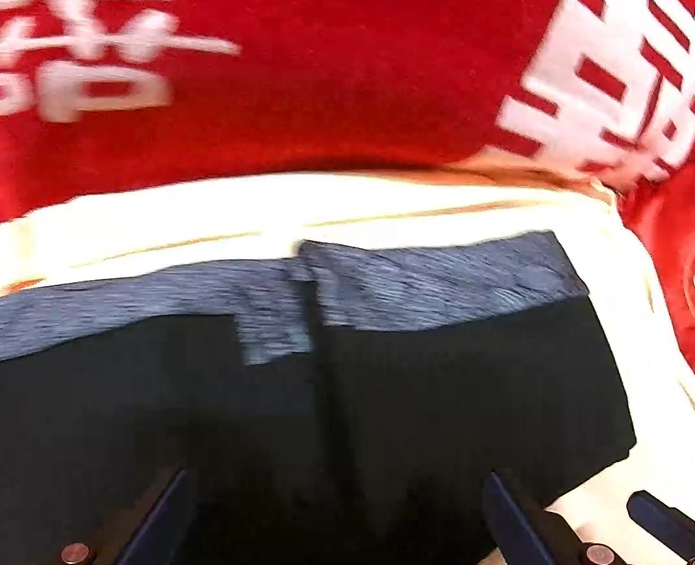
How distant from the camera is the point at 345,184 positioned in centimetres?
27.8

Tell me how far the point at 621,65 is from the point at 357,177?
22.8 cm

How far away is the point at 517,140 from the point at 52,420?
0.364 meters

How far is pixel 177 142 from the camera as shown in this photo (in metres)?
0.211

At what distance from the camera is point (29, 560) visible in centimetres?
13.0

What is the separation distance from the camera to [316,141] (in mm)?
245

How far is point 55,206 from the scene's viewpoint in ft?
0.697

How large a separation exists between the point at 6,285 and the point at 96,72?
0.155 m

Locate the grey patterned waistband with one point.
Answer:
(431, 285)

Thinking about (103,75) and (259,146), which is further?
(259,146)

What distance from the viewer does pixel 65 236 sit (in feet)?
0.710

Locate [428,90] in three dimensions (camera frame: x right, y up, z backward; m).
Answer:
(0.050, 0.123, -0.232)

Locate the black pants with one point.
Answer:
(138, 436)

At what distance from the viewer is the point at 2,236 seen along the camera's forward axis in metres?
0.202

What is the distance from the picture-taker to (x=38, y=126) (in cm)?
16.1

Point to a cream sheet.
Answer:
[465, 206]

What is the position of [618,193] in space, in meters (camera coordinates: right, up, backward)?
(0.321, 0.122, -0.402)

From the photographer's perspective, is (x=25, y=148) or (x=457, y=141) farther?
(x=457, y=141)

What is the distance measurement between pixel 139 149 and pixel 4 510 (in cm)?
22.4
